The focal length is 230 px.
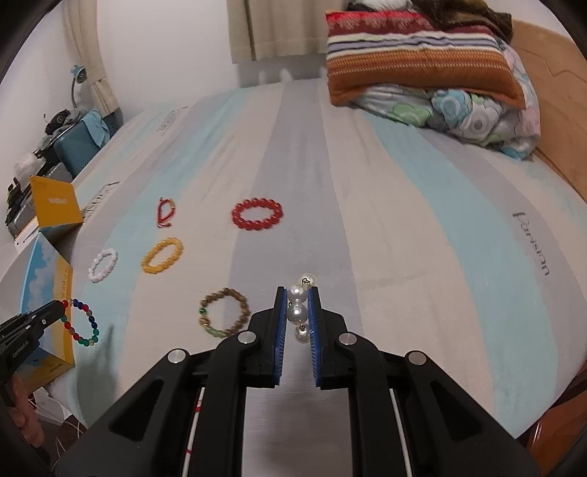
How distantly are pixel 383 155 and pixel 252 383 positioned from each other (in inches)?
19.70

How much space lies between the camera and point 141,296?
0.822 feet

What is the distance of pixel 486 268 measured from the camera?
231 mm

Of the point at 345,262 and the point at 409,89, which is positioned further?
the point at 409,89

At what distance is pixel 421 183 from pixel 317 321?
1.257ft

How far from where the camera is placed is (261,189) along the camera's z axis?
38.7 cm

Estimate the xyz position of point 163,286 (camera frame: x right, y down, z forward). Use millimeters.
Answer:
(-184, 63, 261)

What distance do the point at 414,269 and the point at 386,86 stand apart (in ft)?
2.032

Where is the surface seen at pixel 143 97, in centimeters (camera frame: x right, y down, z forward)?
(-91.1, -83.1, 88.8)

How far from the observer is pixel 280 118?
0.648m

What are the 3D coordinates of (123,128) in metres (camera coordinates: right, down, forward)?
(-0.977, -0.612, 0.853)

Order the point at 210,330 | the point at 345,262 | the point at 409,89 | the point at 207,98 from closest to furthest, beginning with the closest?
the point at 210,330, the point at 345,262, the point at 409,89, the point at 207,98

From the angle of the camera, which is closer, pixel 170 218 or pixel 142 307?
pixel 142 307

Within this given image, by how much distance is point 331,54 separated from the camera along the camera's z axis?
0.579 m

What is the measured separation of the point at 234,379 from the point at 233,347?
1.6 centimetres

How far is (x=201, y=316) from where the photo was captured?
232mm

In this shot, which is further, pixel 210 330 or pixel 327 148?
pixel 327 148

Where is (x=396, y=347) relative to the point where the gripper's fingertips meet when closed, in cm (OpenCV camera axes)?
(9.7, 7.2, 6.5)

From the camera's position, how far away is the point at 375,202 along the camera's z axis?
339mm

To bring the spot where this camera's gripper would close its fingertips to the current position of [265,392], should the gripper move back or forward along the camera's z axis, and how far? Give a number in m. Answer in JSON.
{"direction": "forward", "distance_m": 0.048}

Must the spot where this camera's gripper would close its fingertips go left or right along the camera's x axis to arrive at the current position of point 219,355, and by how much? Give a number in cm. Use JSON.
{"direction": "left", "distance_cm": 2.7}

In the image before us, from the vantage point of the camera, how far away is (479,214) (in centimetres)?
29.7

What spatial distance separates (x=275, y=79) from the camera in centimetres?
94.2

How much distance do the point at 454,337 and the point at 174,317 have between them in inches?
12.73

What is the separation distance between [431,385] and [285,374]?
0.173 m

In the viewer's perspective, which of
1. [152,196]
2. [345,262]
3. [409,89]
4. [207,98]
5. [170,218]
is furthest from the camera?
[207,98]

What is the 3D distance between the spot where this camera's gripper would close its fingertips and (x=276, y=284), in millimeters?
131
